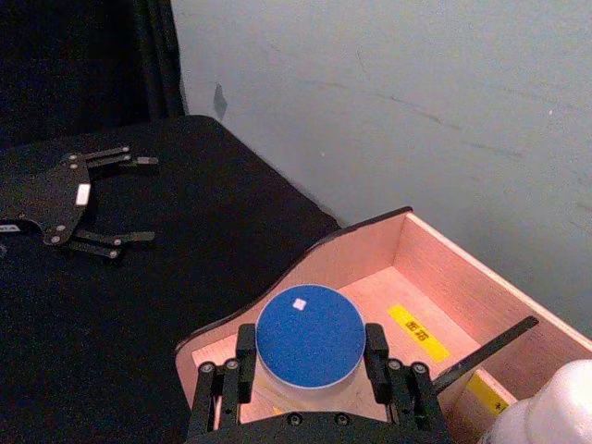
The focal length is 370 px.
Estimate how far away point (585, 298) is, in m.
0.26
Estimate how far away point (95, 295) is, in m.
0.38
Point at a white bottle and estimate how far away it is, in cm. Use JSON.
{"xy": [556, 416], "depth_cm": 10.8}
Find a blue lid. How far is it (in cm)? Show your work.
Location: (311, 335)
Edges: (256, 336), (364, 336)
Apparent size = 364 - 256 = 108 px
Actual size: about 4.5 cm
Depth = focal length * actual size / apparent size = 370 * 4.5 / 108 = 15.4 cm
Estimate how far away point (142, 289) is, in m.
0.39
